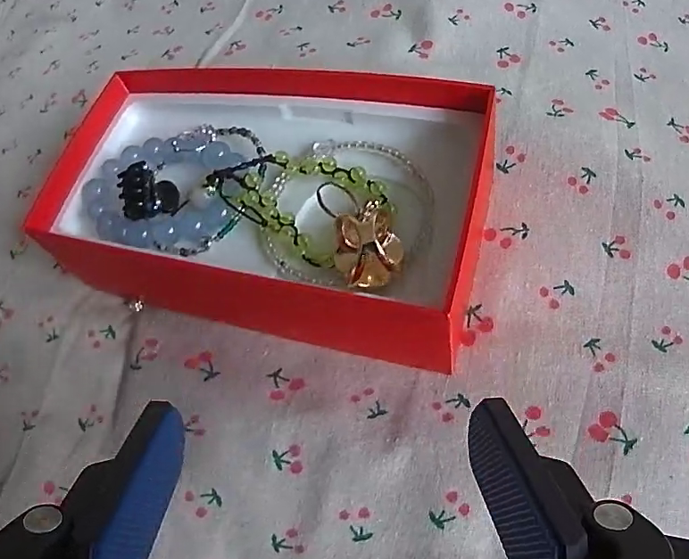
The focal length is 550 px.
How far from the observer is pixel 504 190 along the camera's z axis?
23.0cm

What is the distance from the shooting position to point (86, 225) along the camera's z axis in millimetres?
218

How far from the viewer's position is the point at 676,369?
0.175m

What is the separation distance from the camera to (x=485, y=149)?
0.176 meters

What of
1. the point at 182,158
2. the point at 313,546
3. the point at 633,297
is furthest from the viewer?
the point at 182,158

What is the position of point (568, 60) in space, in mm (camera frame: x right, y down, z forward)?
(119, -115, 258)

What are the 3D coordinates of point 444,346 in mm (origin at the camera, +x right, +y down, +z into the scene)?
(32, 21, 172)

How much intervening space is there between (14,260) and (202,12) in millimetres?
208

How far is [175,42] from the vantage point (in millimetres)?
321

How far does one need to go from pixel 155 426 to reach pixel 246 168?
12.5 centimetres

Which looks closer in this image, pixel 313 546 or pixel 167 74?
pixel 313 546

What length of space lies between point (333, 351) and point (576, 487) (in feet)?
0.438

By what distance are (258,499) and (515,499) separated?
120mm

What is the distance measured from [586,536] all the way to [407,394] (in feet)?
0.407

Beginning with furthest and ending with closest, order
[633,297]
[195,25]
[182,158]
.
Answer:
1. [195,25]
2. [182,158]
3. [633,297]

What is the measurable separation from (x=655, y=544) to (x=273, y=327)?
0.525 feet

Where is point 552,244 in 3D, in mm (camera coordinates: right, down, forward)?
(84, -14, 212)

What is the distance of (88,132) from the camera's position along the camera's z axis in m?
0.230

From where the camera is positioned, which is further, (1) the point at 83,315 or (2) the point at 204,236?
(1) the point at 83,315

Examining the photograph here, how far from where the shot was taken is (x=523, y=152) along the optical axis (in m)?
0.230

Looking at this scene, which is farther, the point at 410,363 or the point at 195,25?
the point at 195,25

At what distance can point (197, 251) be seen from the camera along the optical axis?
20.1 cm

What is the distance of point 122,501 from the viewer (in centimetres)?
7.9
